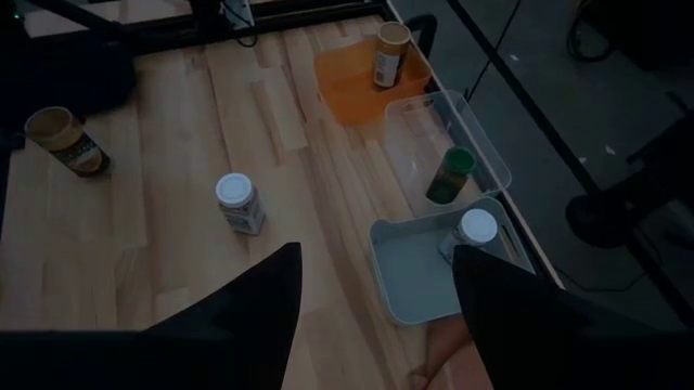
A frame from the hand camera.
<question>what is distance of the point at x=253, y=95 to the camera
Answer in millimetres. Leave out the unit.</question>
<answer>662</answer>
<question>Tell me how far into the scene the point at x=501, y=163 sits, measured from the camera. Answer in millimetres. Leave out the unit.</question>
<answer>535</answer>
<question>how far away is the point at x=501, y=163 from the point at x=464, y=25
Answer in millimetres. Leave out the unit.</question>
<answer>1881</answer>
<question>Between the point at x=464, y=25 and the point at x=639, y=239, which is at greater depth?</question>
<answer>point at x=464, y=25</answer>
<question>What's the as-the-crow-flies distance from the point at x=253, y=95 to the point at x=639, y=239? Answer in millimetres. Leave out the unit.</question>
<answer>1674</answer>
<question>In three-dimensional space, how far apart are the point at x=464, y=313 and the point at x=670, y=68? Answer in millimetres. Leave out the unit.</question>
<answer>2712</answer>
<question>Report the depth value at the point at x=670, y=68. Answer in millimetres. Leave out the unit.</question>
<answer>1991</answer>
